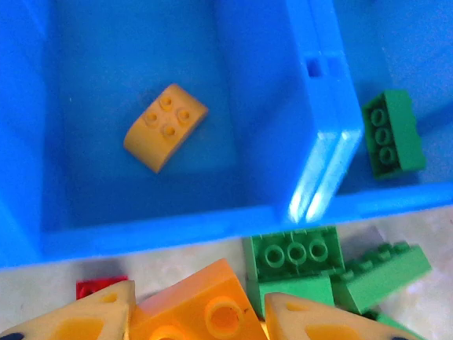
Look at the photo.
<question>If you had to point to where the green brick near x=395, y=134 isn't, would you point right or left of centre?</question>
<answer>Left.</answer>
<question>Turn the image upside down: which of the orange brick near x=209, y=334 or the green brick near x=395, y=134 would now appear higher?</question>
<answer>The orange brick.</answer>
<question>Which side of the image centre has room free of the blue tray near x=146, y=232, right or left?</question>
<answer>Right.</answer>
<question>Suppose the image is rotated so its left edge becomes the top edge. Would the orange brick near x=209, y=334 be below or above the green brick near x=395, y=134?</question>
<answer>Above.</answer>
